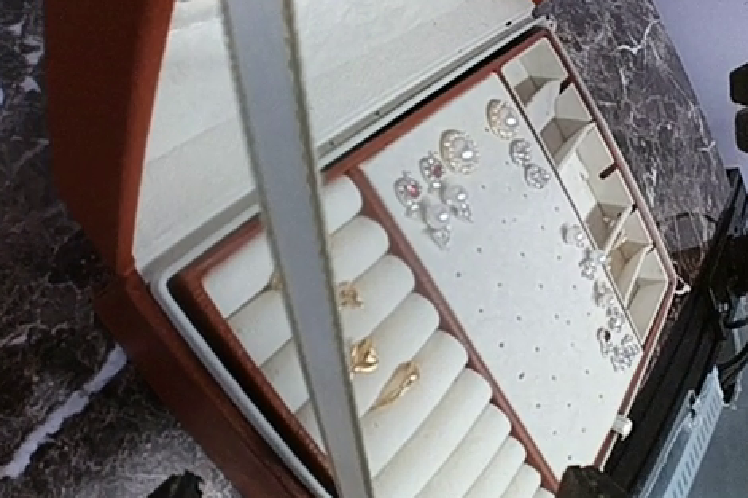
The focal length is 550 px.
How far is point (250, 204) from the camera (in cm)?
13.3
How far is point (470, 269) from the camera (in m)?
0.172
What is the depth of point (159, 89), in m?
0.096
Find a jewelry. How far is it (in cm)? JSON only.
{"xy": [405, 377], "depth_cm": 14.6}
